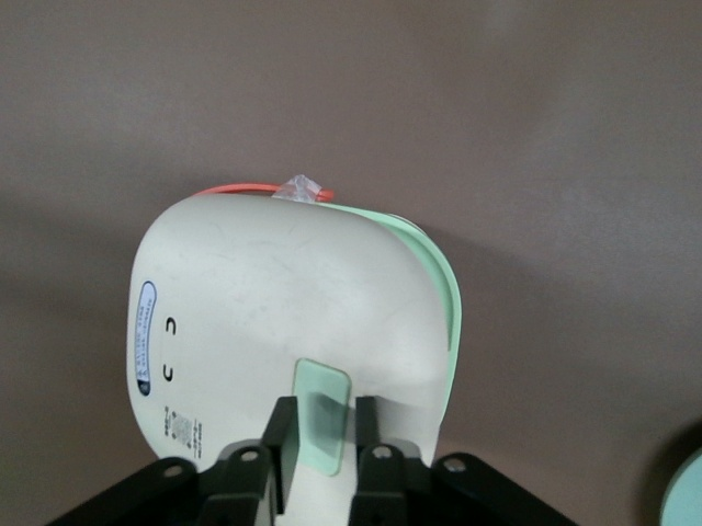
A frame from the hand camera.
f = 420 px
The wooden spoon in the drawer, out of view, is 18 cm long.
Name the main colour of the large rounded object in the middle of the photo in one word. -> White
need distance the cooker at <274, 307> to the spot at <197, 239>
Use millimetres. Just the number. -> 56
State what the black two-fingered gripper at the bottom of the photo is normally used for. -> It is used for grasping and holding objects.
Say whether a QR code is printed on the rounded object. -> Yes, there is one.
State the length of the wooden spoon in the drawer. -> 18 cm
